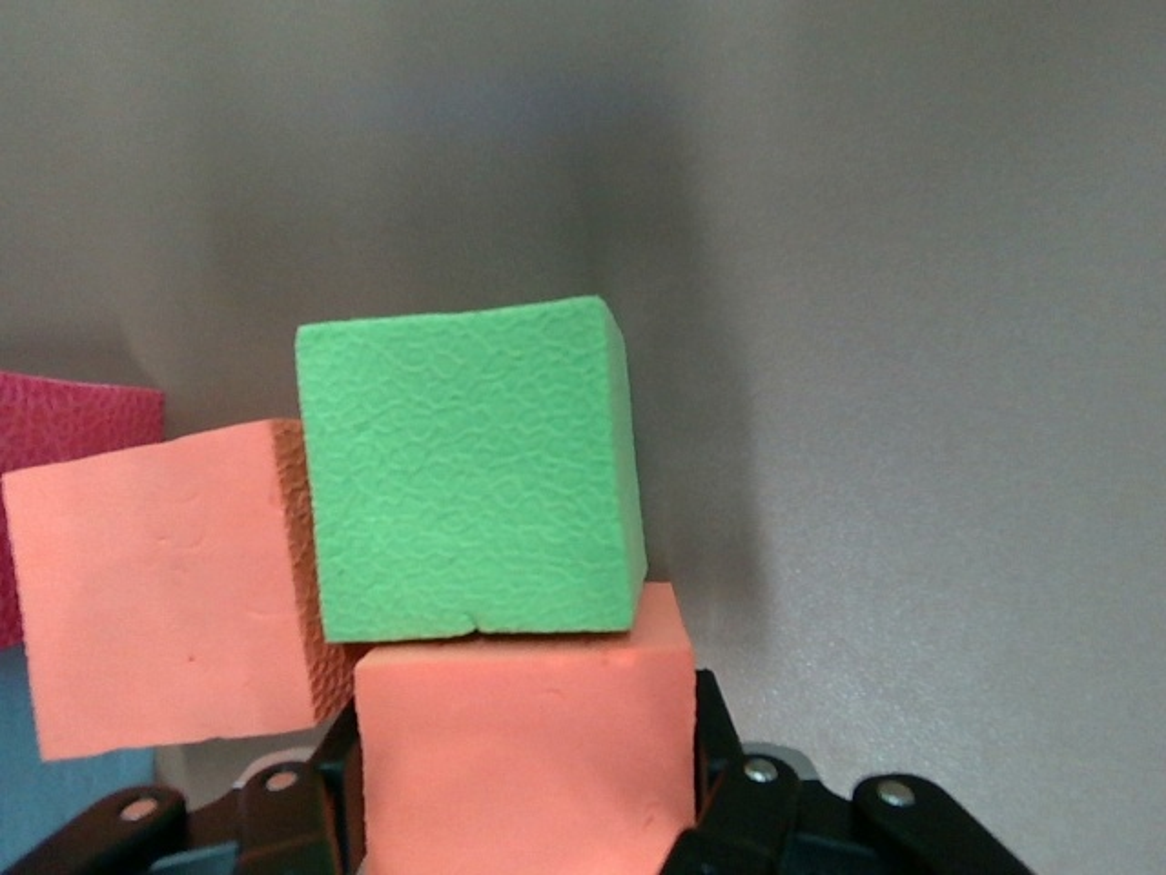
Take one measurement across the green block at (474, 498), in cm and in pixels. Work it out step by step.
Physical size ~ 5.5 cm
Edges: (456, 313), (487, 631)
Size in the image = sqrt((487 - 456)**2 + (631 - 313)**2) = 320 px
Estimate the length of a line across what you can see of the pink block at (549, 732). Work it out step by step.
Physical size ~ 5.8 cm
Edges: (363, 740), (692, 727)
Size in the image = sqrt((692 - 363)**2 + (740 - 727)**2) = 329 px
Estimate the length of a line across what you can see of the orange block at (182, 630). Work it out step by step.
Physical size ~ 5.5 cm
Edges: (151, 445), (200, 738)
Size in the image = sqrt((200 - 151)**2 + (738 - 445)**2) = 297 px
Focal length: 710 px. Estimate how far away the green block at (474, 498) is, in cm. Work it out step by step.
Distance from the camera = focal length * physical size / size in the image = 710 * 5.5 / 320 = 12.2 cm
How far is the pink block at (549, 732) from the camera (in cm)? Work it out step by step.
Distance from the camera = focal length * physical size / size in the image = 710 * 5.8 / 329 = 12.5 cm
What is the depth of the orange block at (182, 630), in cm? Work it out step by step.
Distance from the camera = focal length * physical size / size in the image = 710 * 5.5 / 297 = 13.1 cm
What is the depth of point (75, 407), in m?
0.165
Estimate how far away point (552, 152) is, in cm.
18.4
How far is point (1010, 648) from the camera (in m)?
0.170
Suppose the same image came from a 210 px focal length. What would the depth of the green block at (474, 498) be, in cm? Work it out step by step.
Distance from the camera = focal length * physical size / size in the image = 210 * 5.5 / 320 = 3.6 cm
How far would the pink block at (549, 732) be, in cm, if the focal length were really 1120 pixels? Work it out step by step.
Distance from the camera = focal length * physical size / size in the image = 1120 * 5.8 / 329 = 19.7 cm
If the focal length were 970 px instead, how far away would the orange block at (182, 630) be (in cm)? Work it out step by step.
Distance from the camera = focal length * physical size / size in the image = 970 * 5.5 / 297 = 18.0 cm
